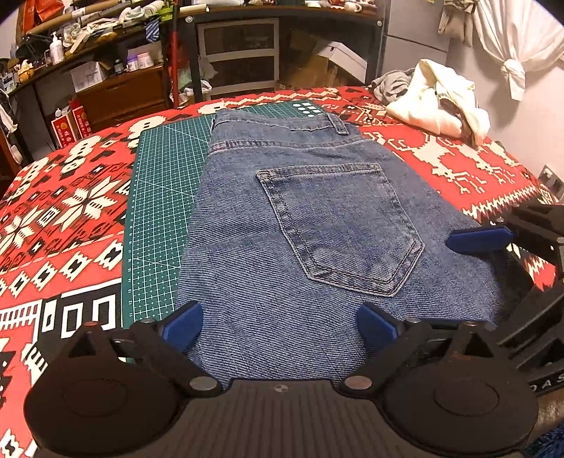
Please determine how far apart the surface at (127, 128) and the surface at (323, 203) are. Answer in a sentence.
The vector from the surface at (127, 128) to the surface at (323, 203) has a length of 15.8 inches.
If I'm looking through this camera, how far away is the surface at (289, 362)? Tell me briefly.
The surface at (289, 362) sits 5.3 inches from the camera.
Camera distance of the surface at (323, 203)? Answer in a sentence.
In this image, the depth of the surface at (323, 203) is roughly 7.9 inches.
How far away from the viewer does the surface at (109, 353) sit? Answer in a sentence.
From where the picture was taken, the surface at (109, 353) is about 2.5 inches away.
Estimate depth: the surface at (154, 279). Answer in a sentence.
The distance from the camera to the surface at (154, 279) comes out to 7.0 inches.
